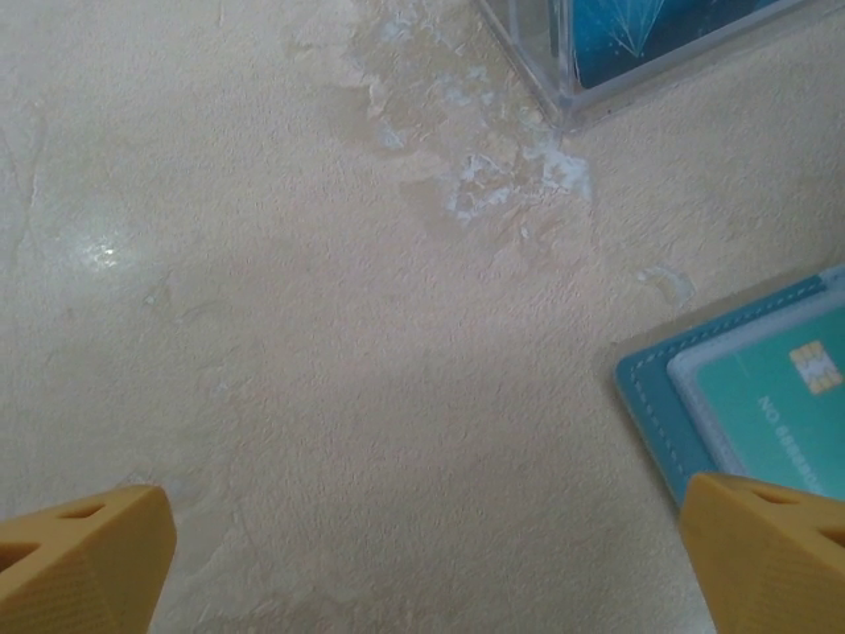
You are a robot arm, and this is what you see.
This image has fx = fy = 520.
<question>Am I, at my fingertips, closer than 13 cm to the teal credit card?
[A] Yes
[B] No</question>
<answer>A</answer>
